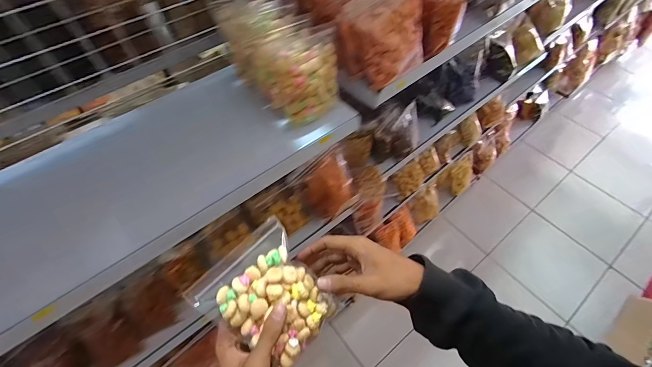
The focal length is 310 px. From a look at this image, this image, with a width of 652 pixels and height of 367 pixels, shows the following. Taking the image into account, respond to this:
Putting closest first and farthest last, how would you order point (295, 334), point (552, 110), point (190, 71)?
point (295, 334) → point (190, 71) → point (552, 110)

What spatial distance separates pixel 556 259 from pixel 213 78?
5.838 ft

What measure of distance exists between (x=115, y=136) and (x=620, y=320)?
1746mm

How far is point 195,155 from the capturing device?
67.8 centimetres

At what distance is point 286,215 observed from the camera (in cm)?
69.1

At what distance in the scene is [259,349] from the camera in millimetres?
291

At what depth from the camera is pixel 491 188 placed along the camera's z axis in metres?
1.758

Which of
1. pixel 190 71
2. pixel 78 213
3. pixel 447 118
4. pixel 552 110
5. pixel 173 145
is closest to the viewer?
pixel 78 213

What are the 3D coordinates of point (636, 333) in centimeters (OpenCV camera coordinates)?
(114.9, 55.5, 115.3)

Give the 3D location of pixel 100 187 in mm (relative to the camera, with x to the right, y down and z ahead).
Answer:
(-408, 6, 563)

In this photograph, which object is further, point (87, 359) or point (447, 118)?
point (447, 118)

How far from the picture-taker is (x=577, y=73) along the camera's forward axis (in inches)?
86.54

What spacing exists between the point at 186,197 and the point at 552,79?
250.2 cm

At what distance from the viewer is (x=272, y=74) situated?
471 mm

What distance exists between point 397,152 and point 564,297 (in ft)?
4.320

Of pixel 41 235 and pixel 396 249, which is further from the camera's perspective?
pixel 396 249

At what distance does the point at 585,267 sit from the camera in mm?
1562

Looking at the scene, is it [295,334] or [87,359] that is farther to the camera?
[87,359]

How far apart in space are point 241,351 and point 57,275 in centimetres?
36.8

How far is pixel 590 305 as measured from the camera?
150.3cm

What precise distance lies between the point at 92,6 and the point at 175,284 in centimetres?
51.9

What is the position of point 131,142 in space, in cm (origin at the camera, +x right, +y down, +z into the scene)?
(-38.2, -8.1, 61.0)

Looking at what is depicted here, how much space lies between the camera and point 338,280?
13.53 inches
